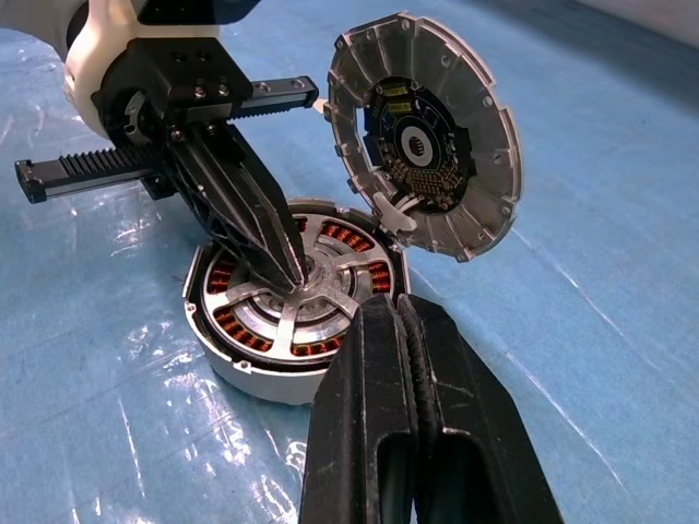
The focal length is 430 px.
The segment joining the spoked rotor located at <328, 300> and the point at <158, 197> has a length of 88 millimeters.
Measured from the camera, the spoked rotor located at <328, 300> is 171 millimeters away.
distance from the point at <255, 460> to the point at <226, 175> is roughly 110 millimeters
The point at <315, 161> and the point at <401, 310> sit about 216 millimeters from each other.
